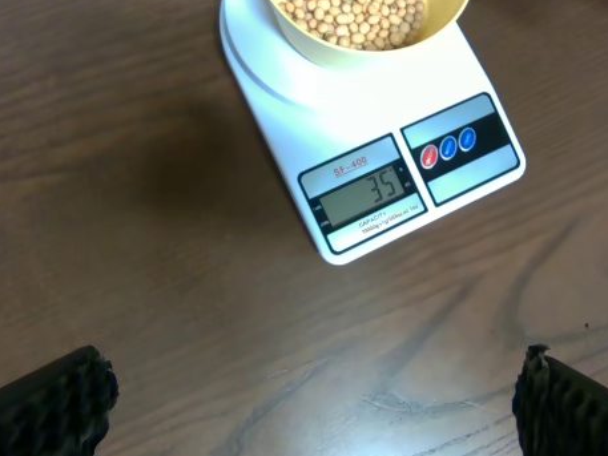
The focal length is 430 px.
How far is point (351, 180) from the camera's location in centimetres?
26.9

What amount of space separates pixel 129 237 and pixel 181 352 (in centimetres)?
8.0

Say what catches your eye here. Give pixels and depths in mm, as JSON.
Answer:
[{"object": "scale", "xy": [289, 95], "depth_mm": 264}]

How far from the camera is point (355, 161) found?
0.27 metres

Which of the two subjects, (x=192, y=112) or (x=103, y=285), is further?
(x=192, y=112)

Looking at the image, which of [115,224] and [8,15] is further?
[8,15]

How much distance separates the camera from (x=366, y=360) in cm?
27.1

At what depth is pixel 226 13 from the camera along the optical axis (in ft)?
0.87

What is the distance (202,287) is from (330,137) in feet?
0.41

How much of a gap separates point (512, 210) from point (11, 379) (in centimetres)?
33.5

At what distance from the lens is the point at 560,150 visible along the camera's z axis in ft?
0.99

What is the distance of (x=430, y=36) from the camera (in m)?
0.22

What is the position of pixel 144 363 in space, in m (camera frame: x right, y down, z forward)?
(-0.097, 0.082, 0.265)

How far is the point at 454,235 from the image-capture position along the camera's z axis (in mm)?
287

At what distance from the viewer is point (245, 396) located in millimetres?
265

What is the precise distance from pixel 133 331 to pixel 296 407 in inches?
4.32

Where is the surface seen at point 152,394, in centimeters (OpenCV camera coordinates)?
(-9.1, 10.0, 26.3)
